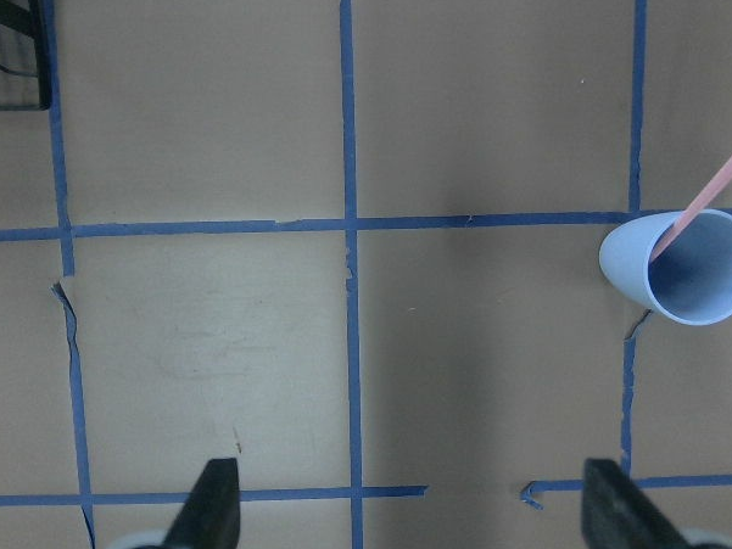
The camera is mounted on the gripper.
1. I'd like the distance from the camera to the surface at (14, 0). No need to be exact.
0.44 m
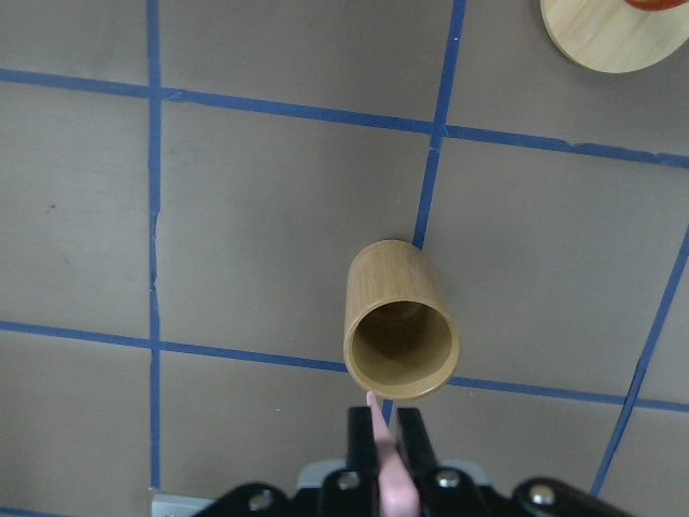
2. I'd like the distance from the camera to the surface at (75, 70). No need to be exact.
0.41 m
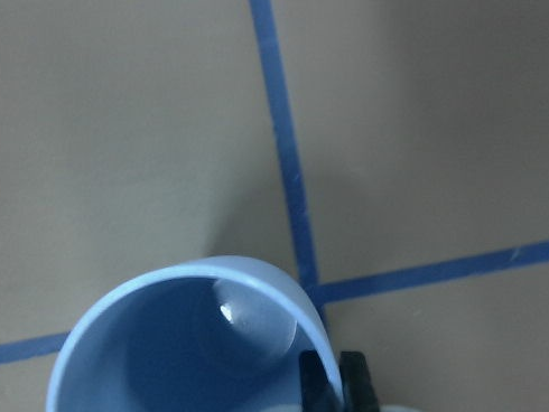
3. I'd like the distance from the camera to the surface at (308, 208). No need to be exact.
0.25 m
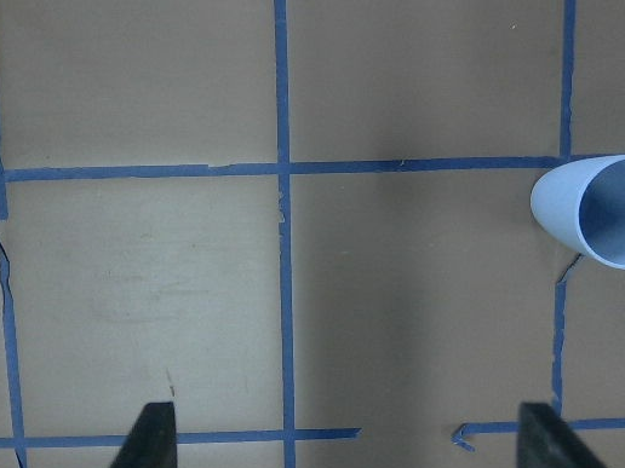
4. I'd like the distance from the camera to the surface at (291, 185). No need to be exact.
0.47 m
